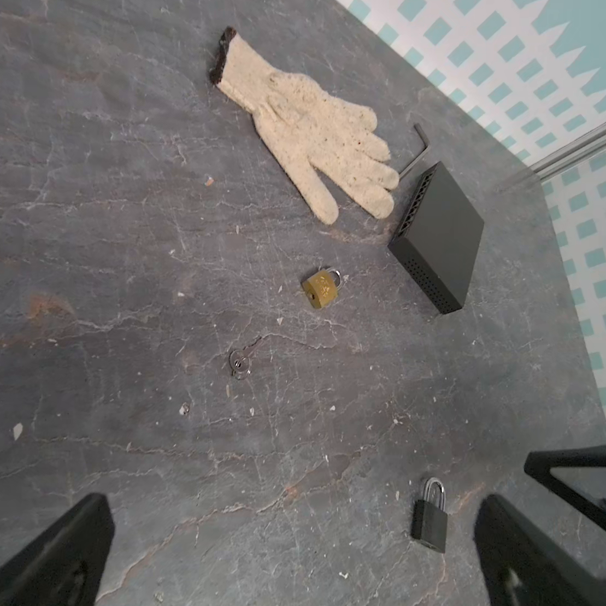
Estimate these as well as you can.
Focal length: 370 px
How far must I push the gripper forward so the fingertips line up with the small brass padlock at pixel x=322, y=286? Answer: 21.5 cm
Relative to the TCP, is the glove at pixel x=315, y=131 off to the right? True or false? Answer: True
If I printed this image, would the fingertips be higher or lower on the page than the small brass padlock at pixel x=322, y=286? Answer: Lower
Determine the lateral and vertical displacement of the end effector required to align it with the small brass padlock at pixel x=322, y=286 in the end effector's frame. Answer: Right: 2.9 cm; down: 3.2 cm
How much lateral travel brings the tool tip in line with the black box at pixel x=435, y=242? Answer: Right: 16.1 cm
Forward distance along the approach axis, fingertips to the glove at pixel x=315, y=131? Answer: 33.4 cm
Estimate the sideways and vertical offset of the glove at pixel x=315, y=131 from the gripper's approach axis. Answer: Right: 2.8 cm; up: 7.1 cm
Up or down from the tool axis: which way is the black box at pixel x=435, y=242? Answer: Down
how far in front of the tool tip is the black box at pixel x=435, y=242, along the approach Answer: 32.1 cm
